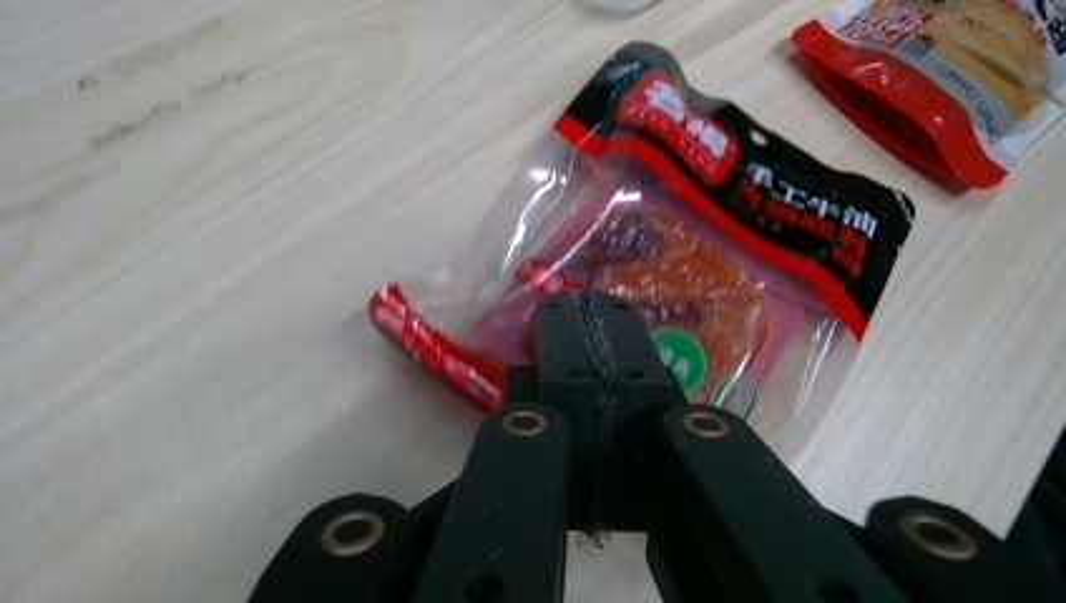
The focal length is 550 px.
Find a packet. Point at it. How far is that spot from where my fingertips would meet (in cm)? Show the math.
Where the fingertips would meet: pixel (582, 333), depth ≈ 11.2 cm
Packet: pixel (667, 209), depth ≈ 16.2 cm
Forward = object depth − fingertip depth = 16.2 − 11.2 = 5.0 cm
Right of the fingertips ≈ 3.0 cm
Down from the fingertips ≈ -3.4 cm
Straight-line distance = √(forward² + right² + down²) = √(5.0² + 3.0² + (-3.4)²) = 6.7 cm
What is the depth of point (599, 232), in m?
0.159
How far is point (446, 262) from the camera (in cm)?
16.3
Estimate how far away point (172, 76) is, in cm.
18.1
